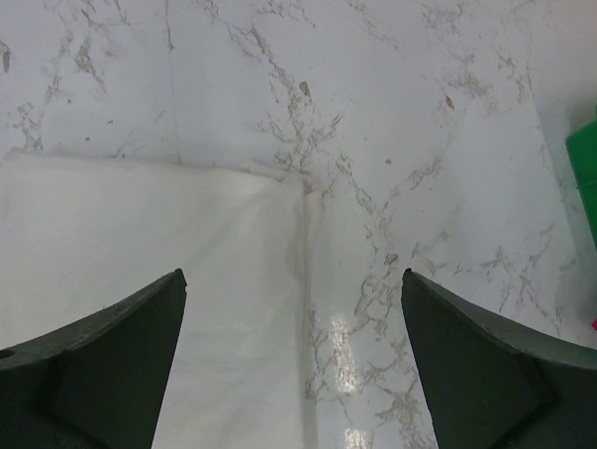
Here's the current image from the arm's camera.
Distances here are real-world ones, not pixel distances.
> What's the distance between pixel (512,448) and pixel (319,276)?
About 23.4 centimeters
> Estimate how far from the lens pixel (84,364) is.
About 7.9 centimeters
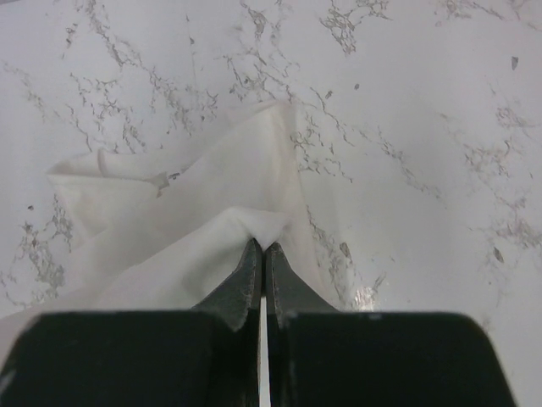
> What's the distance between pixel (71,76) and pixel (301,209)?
About 27.5 centimeters
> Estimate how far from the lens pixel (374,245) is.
About 29.0 centimeters
